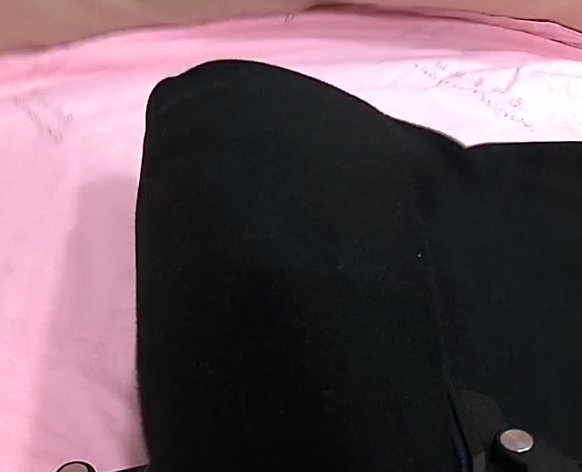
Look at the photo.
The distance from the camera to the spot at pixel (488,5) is 300mm.
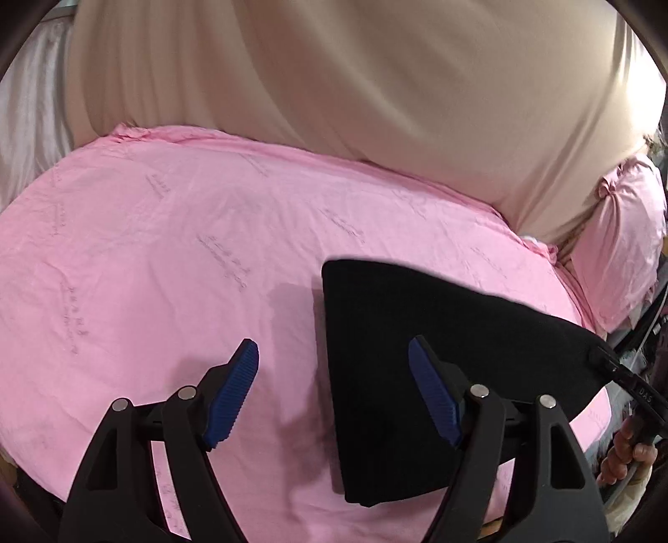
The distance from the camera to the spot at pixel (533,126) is 365mm.
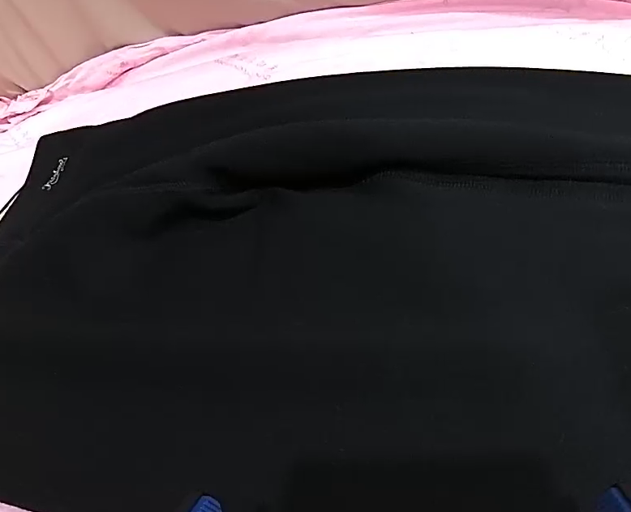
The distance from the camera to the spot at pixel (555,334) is 163mm.
